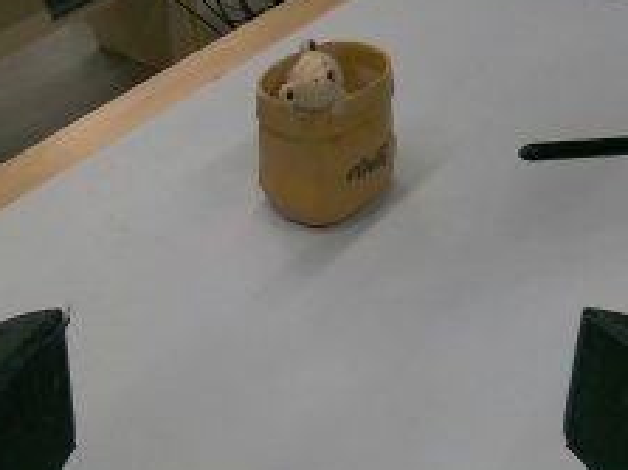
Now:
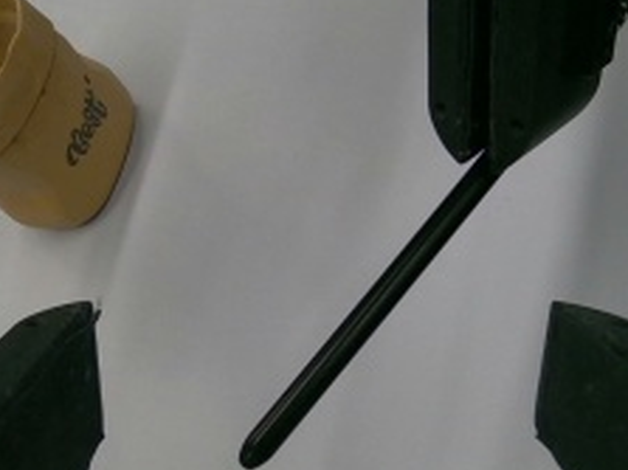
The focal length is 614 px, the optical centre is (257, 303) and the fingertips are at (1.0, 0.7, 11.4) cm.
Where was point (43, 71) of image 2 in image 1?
[377, 111]
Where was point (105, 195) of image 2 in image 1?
[341, 217]
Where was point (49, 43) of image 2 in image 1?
[387, 100]
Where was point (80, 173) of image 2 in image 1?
[342, 191]
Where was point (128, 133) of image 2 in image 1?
[379, 190]
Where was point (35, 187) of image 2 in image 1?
[309, 179]
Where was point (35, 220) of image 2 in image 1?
[286, 201]
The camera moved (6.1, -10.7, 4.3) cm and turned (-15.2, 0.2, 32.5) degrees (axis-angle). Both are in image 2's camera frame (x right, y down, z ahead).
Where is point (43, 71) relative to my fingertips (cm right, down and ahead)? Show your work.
Same point in image 1: (377, 111)
Lens distortion: small
Without the rotation = (377, 111) rotated by (15.2, -0.2, -32.5) degrees = (203, -122)
Shift in y = -122 - 71 = -193 px
Pixels from centre = -122 - 303 = -425 px
Depth = (focal length * move down - pixels from centre * move ahead) / shift = (614 * (-10.7) - (-425) * 4.3) / (-193) = (-6569.8 - (-1827.5)) / (-193) = -4742.3 / (-193) = 24.6 cm
Right of the camera = (x - centre x) * depth / focal length = (43 - 257) * 24.6 / 614 = -8.6 cm
Down from the camera = (y - centre y) * depth / focal length = (71 - 303) * 24.6 / 614 = -9.3 cm
From the fingertips = (right, down, depth) - fingertips = (-8.6, -9.3, 24.6) - (1.0, 0.7, 11.4) = (-9.6, -10.0, 13.2) cm
Between the fingers? no
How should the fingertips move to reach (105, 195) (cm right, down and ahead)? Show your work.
Same point in image 1: (341, 217)
Lens distortion: small
Without the rotation = (341, 217) rotated by (15.2, -0.2, -32.5) degrees = (234, 14)
Shift in y = 14 - 195 = -181 px
Pixels from centre = 14 - 303 = -289 px
Depth = (focal length * move down - pixels from centre * move ahead) / shift = (614 * (-10.7) - (-289) * 4.3) / (-181) = (-6569.8 - (-1242.7)) / (-181) = -5327.1 / (-181) = 29.4 cm
Right of the camera = (x - centre x) * depth / focal length = (105 - 257) * 29.4 / 614 = -7.3 cm
Down from the camera = (y - centre y) * depth / focal length = (195 - 303) * 29.4 / 614 = -5.2 cm
From the fingertips = (right, down, depth) - fingertips = (-7.3, -5.2, 29.4) - (1.0, 0.7, 11.4) = (-8.3, -5.9, 18.0) cm
Between the fingers? no
